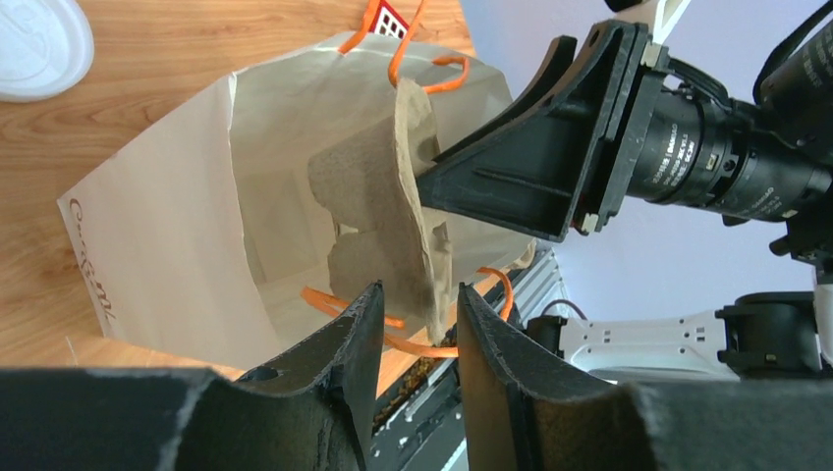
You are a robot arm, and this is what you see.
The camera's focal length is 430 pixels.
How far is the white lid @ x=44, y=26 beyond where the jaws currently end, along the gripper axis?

217 millimeters

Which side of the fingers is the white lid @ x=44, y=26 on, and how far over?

left: 263 millimeters

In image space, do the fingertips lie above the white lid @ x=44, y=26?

no

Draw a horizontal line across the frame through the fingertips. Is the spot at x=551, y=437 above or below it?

below

